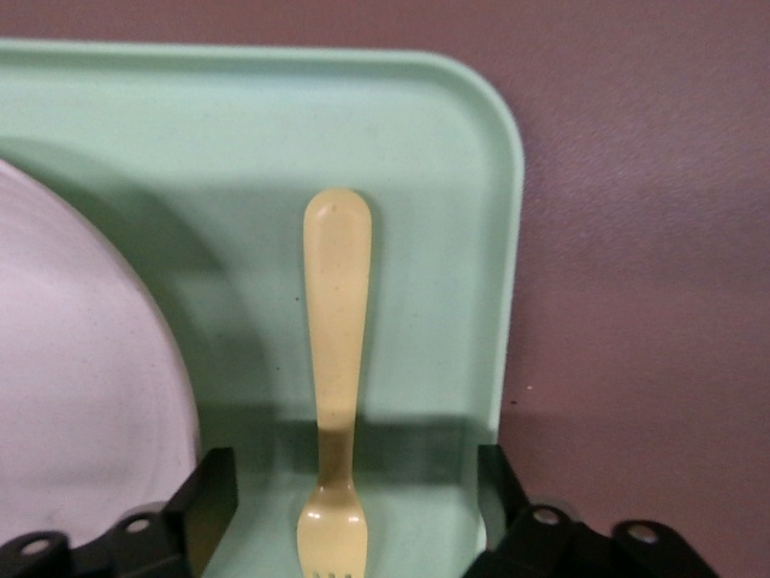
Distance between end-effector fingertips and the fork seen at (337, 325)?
2.0in

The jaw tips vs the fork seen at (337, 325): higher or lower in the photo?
lower

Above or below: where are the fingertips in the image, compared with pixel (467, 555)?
above

